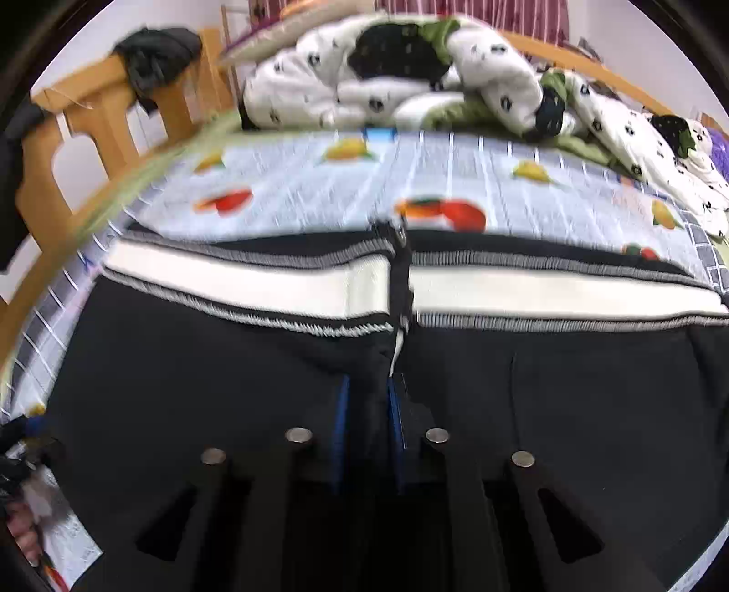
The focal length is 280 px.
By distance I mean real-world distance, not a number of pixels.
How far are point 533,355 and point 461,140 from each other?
33.3 centimetres

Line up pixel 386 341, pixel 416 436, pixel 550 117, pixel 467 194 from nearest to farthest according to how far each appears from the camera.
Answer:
pixel 416 436 → pixel 386 341 → pixel 467 194 → pixel 550 117

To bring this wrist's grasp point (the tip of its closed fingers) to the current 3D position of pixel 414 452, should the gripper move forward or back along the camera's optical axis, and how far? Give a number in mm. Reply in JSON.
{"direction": "back", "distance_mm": 58}

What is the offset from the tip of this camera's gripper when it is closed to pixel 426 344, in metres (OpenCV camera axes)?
(0.029, -0.018, 0.017)

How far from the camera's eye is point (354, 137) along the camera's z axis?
0.352 metres

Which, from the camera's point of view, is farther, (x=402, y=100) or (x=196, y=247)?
(x=402, y=100)

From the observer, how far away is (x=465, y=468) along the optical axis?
0.198 feet

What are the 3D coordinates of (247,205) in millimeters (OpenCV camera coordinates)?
(-132, -114, 269)

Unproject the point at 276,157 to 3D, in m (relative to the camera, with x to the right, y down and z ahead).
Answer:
(-0.133, -0.218, 0.343)

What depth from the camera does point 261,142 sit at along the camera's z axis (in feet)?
1.377

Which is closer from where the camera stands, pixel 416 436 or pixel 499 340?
pixel 416 436

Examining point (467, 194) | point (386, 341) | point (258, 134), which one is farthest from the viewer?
point (258, 134)

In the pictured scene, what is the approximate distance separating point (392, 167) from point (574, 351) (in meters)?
0.266

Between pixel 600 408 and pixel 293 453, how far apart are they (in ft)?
0.490

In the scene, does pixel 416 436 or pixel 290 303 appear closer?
pixel 416 436

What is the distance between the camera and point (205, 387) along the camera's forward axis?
4.91 inches

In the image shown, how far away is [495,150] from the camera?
1.033 ft

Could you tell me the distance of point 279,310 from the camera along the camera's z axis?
14.3cm

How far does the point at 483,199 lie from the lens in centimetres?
24.5

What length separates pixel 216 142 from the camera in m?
0.502

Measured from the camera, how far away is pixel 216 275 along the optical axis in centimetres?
16.7

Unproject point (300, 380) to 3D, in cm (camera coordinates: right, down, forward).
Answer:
(-3.2, 3.2, 12.4)

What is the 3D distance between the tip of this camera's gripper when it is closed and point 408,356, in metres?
0.027

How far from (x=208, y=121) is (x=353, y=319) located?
977 millimetres

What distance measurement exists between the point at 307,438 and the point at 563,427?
0.120 metres

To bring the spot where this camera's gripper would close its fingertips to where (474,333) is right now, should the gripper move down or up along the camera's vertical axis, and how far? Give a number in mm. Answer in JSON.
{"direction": "up", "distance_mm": 24}

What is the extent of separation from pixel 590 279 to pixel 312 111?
0.505m
